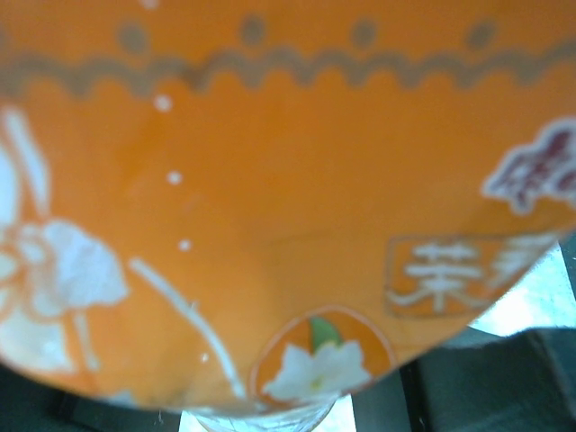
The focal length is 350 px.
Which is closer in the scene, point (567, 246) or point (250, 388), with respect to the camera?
point (250, 388)

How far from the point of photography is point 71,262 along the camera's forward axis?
1.92 inches

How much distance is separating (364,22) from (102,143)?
0.115 ft

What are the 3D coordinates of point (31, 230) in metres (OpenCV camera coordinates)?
(-0.034, 0.002, 0.047)

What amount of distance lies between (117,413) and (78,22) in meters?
0.068

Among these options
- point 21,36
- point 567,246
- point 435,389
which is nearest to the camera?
point 21,36

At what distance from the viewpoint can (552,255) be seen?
254mm

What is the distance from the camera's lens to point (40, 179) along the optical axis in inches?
1.76

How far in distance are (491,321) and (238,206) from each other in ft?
0.911

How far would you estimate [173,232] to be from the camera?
0.049 m

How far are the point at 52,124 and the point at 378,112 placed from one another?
40mm

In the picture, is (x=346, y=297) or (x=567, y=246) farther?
(x=567, y=246)

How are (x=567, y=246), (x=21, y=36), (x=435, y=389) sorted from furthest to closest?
(x=567, y=246), (x=435, y=389), (x=21, y=36)

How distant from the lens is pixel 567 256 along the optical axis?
0.829 ft

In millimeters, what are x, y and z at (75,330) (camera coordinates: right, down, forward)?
(-32, 17, 52)

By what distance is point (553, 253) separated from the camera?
0.254 metres

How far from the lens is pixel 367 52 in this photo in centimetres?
4.2

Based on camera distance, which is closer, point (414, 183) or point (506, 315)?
point (414, 183)

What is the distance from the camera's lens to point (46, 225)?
4.7 centimetres

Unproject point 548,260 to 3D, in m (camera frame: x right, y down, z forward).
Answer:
(0.191, 0.031, 0.254)

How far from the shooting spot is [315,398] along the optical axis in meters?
0.062
